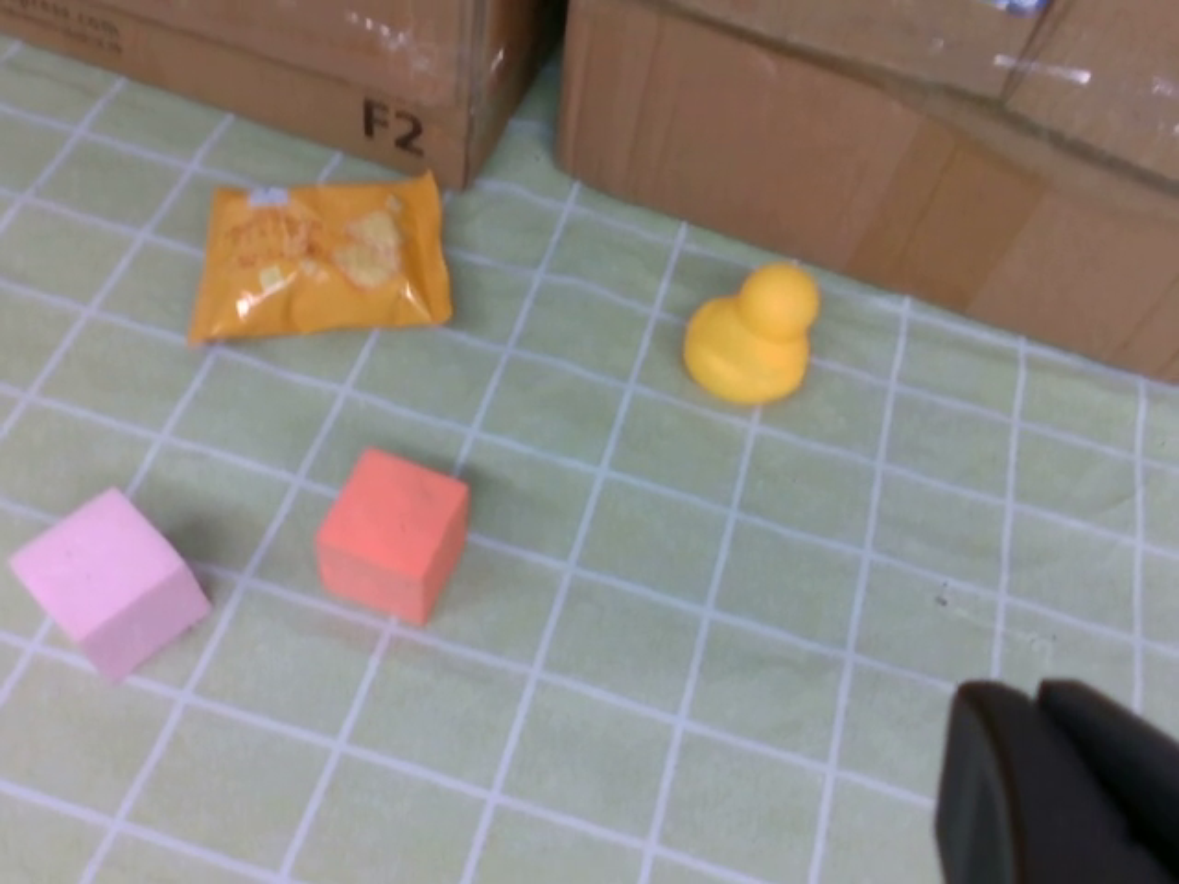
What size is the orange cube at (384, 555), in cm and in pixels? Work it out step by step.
True span ≈ 4.7 cm
Edges: (366, 604), (418, 466)
Span in the image = sqrt((418 - 366)^2 + (604 - 466)^2) = 147 px
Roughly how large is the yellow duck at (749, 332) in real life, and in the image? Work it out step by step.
True span ≈ 4.9 cm
Edges: (735, 401), (764, 268)
Span in the image = sqrt((764 - 735)^2 + (401 - 268)^2) = 136 px
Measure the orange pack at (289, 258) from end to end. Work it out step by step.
True span ≈ 8.4 cm
Edges: (204, 266), (441, 246)
Span in the image = sqrt((441 - 204)^2 + (266 - 246)^2) = 238 px
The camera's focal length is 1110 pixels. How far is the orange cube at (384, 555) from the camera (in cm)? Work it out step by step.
Distance = focal length * true span / span in the image = 1110 * 4.7 / 147 = 35.5 cm
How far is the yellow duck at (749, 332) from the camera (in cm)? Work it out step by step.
Distance = focal length * true span / span in the image = 1110 * 4.9 / 136 = 40.0 cm
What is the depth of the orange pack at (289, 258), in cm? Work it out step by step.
Distance = focal length * true span / span in the image = 1110 * 8.4 / 238 = 39.2 cm
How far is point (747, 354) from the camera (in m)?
0.403
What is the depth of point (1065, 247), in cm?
41.1
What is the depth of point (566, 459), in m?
0.395
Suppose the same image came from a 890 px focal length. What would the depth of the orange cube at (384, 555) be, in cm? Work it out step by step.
Distance = focal length * true span / span in the image = 890 * 4.7 / 147 = 28.5 cm
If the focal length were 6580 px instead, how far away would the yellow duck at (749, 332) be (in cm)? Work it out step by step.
Distance = focal length * true span / span in the image = 6580 * 4.9 / 136 = 237.1 cm
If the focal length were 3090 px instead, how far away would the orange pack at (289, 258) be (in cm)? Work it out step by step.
Distance = focal length * true span / span in the image = 3090 * 8.4 / 238 = 109.1 cm
